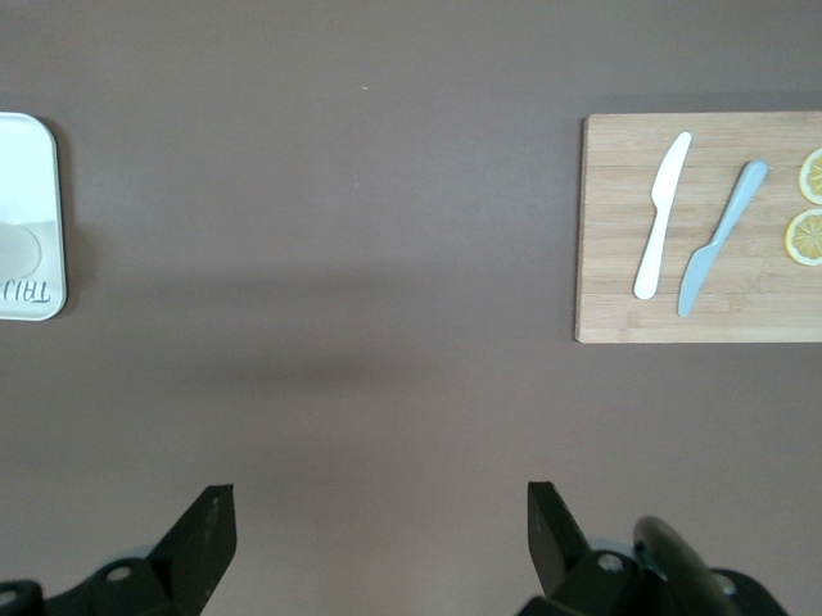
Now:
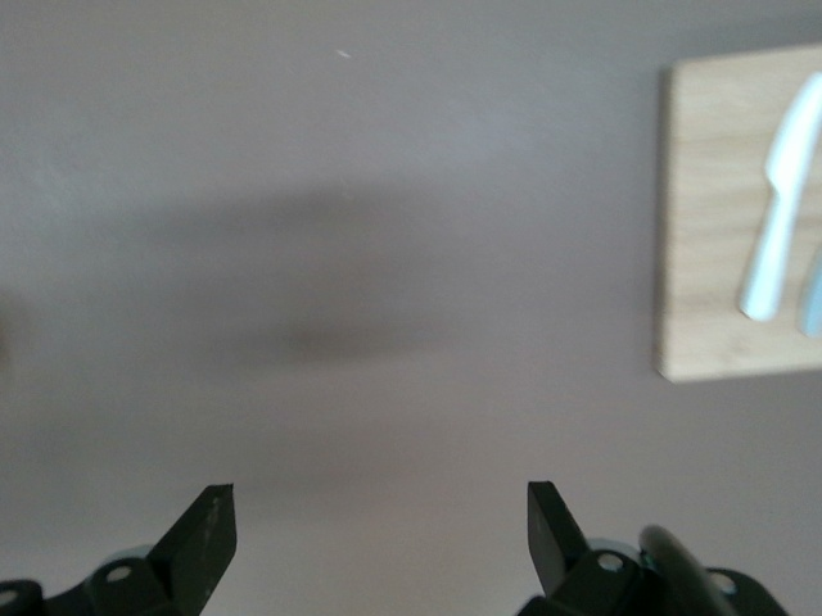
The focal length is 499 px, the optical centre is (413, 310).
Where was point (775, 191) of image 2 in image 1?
[656, 208]
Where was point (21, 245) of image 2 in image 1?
[123, 197]
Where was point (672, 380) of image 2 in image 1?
[583, 342]
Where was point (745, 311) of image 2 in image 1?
[635, 293]
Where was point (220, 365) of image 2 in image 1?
[250, 300]
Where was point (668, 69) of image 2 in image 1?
[584, 119]
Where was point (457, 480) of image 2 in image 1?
[418, 411]
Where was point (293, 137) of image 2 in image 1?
[324, 141]
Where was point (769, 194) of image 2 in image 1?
[654, 209]
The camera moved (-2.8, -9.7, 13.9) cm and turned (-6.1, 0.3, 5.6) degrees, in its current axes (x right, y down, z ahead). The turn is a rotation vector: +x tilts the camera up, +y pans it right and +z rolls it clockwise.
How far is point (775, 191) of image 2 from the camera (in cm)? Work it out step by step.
Match in image 1: (656, 208)
Lens distortion: small
Corrected for the turn = (656, 208) rotated by (6.1, -0.3, -5.6) degrees = (646, 128)
Shift in x = 646 − 775 = -129 px
Pixels from centre = 646 − 413 = 233 px
Depth = (focal length × move right − pixels from centre × move ahead) ÷ shift = (499 × (-2.8) − 233 × 13.9) ÷ (-129) = (-1397.2 − 3238.7) ÷ (-129) = -4635.9 ÷ (-129) = 35.9 cm
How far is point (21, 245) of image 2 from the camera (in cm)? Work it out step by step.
Match in image 1: (123, 197)
Lens distortion: small
Corrected for the turn = (123, 197) rotated by (6.1, -0.3, -5.6) degrees = (99, 170)
Shift in x = 99 − 21 = 78 px
Pixels from centre = 99 − 413 = -314 px
Depth = (focal length × move right − pixels from centre × move ahead) ÷ shift = (499 × (-2.8) − (-314) × 13.9) ÷ 78 = (-1397.2 − (-4364.6)) ÷ 78 = 2967.4 ÷ 78 = 38.0 cm
